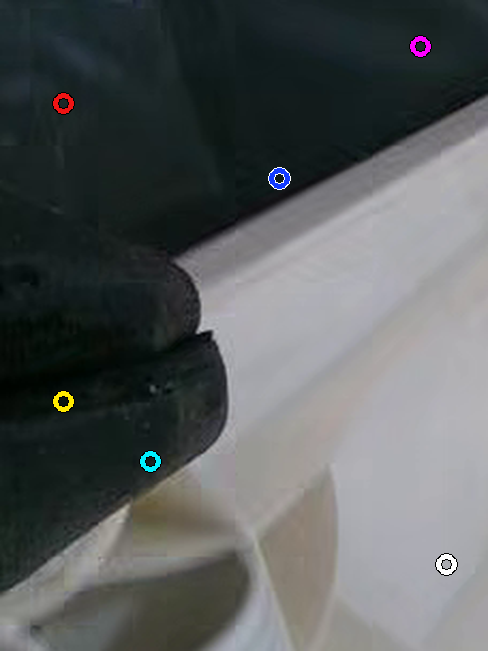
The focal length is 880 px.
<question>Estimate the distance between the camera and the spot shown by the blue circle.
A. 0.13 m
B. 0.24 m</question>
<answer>B. 0.24 m</answer>
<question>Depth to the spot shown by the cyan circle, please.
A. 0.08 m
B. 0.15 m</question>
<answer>A. 0.08 m</answer>
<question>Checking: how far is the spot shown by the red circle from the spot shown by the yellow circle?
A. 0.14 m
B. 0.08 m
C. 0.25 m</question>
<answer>A. 0.14 m</answer>
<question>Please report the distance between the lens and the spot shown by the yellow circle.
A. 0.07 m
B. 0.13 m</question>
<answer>A. 0.07 m</answer>
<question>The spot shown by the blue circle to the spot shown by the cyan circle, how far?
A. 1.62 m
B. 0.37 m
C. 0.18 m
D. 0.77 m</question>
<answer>C. 0.18 m</answer>
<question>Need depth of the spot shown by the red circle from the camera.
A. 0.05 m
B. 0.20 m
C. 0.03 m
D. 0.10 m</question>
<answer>B. 0.20 m</answer>
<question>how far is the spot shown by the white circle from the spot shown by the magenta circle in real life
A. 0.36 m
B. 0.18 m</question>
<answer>B. 0.18 m</answer>
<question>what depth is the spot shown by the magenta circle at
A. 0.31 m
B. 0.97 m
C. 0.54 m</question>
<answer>A. 0.31 m</answer>
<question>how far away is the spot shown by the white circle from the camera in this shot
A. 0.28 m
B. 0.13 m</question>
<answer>A. 0.28 m</answer>
